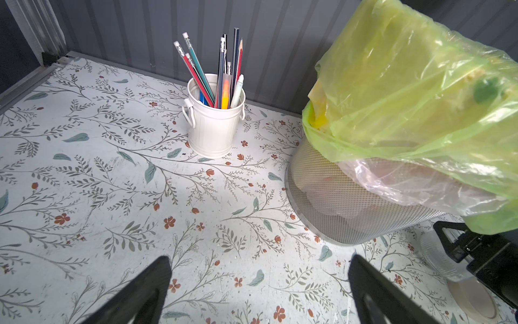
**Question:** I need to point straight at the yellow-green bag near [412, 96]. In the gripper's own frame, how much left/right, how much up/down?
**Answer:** 115 mm to the right, then 68 mm up.

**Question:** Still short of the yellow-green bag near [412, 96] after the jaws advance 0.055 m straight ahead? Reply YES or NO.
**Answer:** YES

